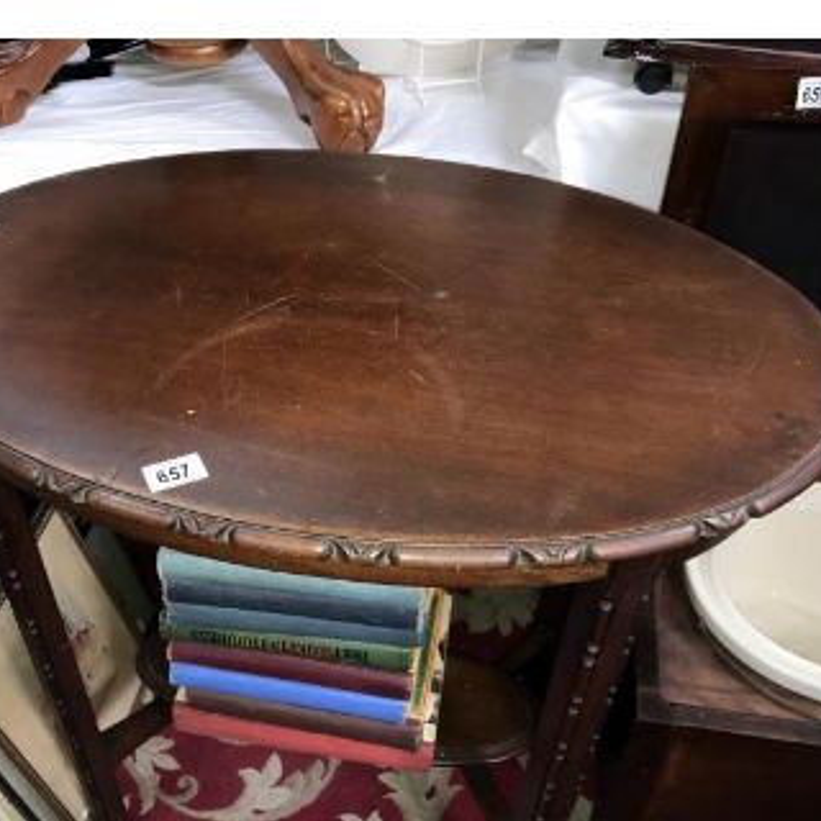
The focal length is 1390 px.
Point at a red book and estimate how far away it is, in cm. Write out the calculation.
Position in the image: (298, 740)
Edges: (173, 717), (429, 763)
Span in pixels = √((429 - 173)² + (763 - 717)²) = 260 px
Real span ≈ 22.4 cm
Depth = focal length · real span / span in pixels = 1390 · 22.4 / 260 = 119.8 cm
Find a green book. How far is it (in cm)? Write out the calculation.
Position in the image: (298, 645)
Edges: (160, 627), (414, 660)
Span in pixels = √((414 - 160)² + (660 - 627)²) = 256 px
Real span ≈ 20.4 cm
Depth = focal length · real span / span in pixels = 1390 · 20.4 / 256 = 110.8 cm
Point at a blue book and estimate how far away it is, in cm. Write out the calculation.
Position in the image: (291, 591)
Edges: (160, 575), (427, 609)
Span in pixels = √((427 - 160)² + (609 - 575)²) = 269 px
Real span ≈ 20.3 cm
Depth = focal length · real span / span in pixels = 1390 · 20.3 / 269 = 104.9 cm
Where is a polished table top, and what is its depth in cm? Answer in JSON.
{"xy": [368, 360], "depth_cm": 91.8}
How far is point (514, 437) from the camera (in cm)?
86.3
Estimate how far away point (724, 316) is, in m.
0.94
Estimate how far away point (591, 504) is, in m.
0.83
